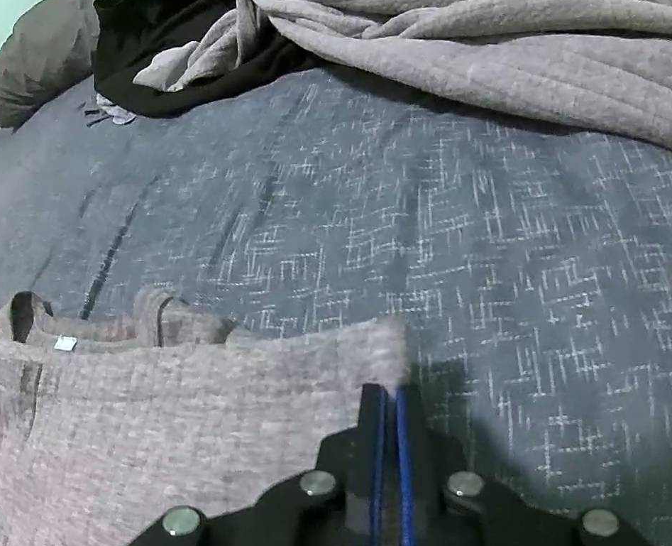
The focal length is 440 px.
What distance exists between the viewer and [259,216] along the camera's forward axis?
248 mm

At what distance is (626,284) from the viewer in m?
0.139

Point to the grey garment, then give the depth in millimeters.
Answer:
(140, 424), 159 millimeters

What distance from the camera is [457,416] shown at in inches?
5.52

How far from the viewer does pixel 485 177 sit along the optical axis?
0.667ft

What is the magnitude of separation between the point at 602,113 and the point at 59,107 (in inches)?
36.86

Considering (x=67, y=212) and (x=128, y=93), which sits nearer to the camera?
(x=67, y=212)

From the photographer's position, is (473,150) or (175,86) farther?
(175,86)

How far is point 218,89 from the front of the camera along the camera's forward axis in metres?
0.397

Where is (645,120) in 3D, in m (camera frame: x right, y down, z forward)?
(0.149, -0.077, 0.165)

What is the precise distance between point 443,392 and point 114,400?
0.142 metres

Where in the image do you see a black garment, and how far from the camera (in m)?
(162, 34), 0.541 m

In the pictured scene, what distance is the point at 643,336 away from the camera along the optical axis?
0.410 feet

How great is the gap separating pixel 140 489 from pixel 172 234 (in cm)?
17.3

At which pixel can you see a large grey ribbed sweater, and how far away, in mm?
[566, 34], 188 mm

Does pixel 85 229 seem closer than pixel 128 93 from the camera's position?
Yes

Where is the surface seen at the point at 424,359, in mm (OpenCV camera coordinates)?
(33, 32, 158)

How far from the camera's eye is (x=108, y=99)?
51.1cm

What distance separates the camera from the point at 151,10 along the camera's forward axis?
21.81 inches

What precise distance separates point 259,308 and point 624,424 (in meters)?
0.162
